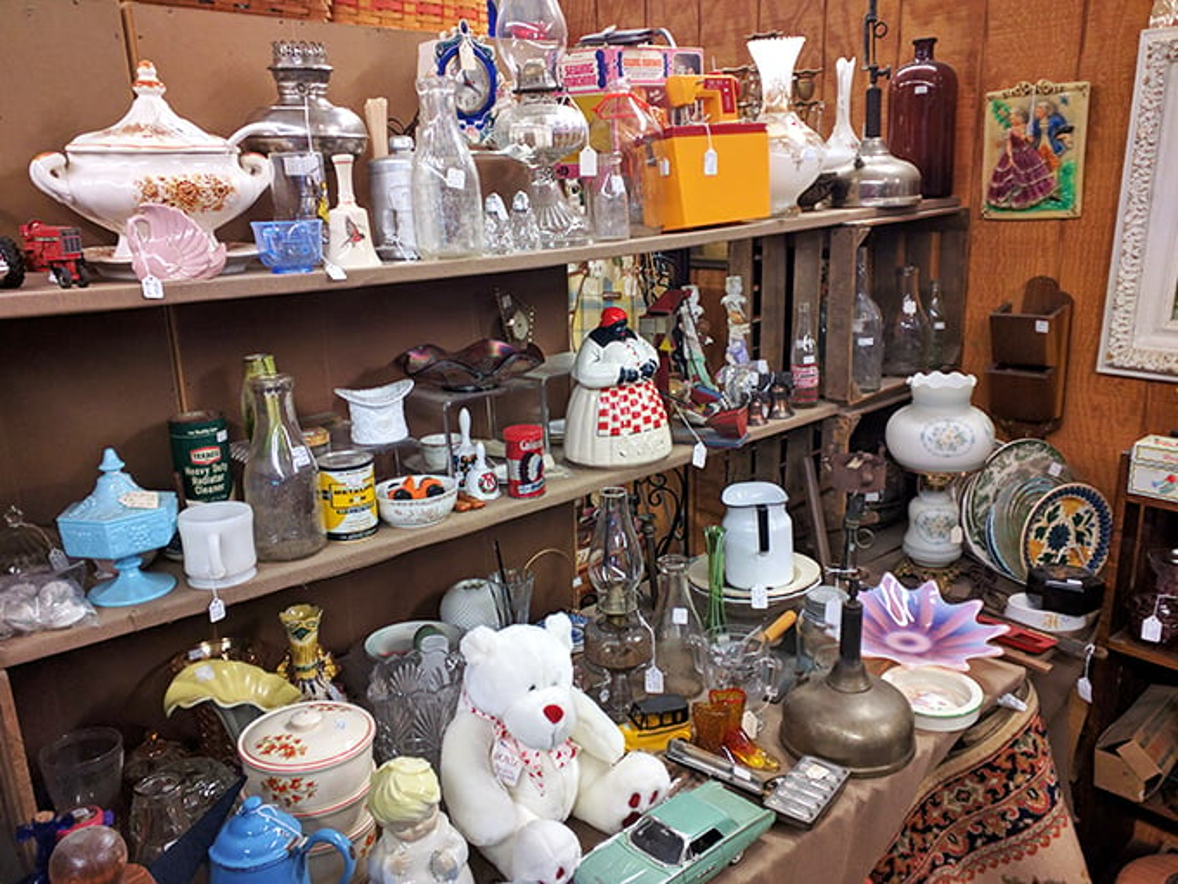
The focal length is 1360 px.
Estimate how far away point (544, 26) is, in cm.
223.1
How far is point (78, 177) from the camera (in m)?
1.661
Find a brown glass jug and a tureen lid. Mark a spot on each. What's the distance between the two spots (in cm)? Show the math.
Brown glass jug: at (924, 118), depth ≈ 290.8 cm
Tureen lid: at (149, 125), depth ≈ 168.9 cm
Offset across the image ≈ 129.4 cm
Depth offset = 290.8 − 168.9 = 121.9 cm
Distance = √(offset across the image² + depth offset²) = √(129.4² + 121.9²) = 177.8 cm
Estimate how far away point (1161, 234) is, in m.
2.638
